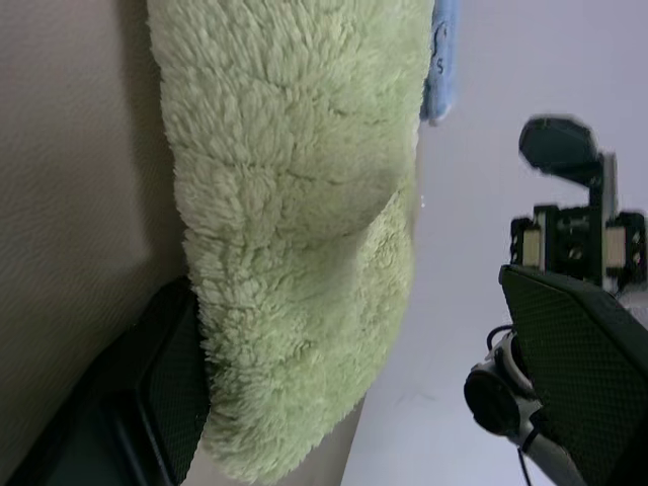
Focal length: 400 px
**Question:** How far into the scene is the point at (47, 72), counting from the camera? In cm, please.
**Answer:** 6.0cm

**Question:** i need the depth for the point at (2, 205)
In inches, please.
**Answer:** 2.3in

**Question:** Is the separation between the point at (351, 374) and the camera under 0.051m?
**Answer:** no

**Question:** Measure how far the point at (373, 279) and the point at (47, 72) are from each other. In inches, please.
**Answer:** 3.8in

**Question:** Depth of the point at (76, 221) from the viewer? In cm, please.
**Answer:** 6.7cm

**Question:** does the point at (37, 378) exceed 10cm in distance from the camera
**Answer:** no

